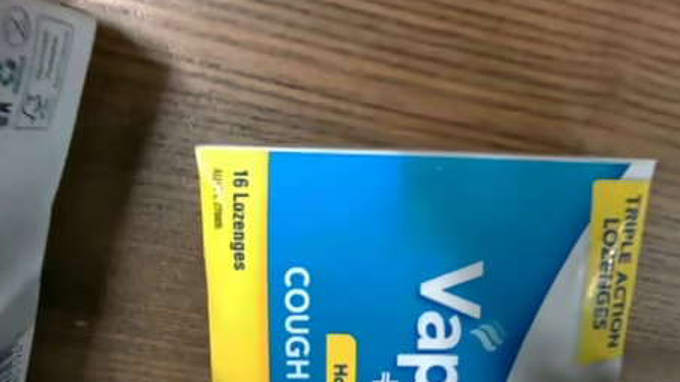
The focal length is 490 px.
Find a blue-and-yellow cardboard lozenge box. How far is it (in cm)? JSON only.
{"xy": [421, 271], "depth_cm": 8.7}
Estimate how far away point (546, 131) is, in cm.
11.3
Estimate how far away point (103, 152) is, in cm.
10.8
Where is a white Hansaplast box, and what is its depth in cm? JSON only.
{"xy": [3, 42], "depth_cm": 7.5}
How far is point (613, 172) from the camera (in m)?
0.087
